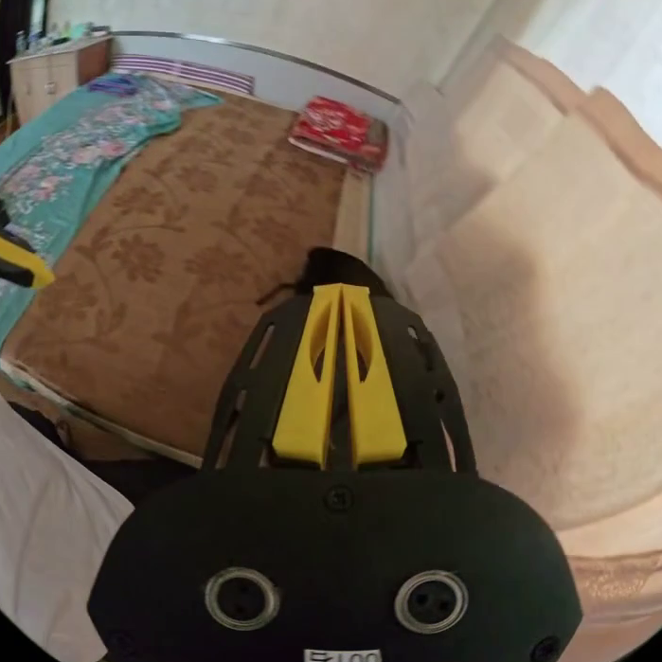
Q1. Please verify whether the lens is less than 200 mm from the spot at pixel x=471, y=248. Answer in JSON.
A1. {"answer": false}

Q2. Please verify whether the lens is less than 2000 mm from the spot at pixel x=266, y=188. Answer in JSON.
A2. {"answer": true}

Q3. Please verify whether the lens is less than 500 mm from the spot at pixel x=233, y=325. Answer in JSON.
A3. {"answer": false}

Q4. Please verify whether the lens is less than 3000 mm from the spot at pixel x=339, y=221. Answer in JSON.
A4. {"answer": true}

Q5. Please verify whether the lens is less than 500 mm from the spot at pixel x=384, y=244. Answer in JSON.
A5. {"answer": false}

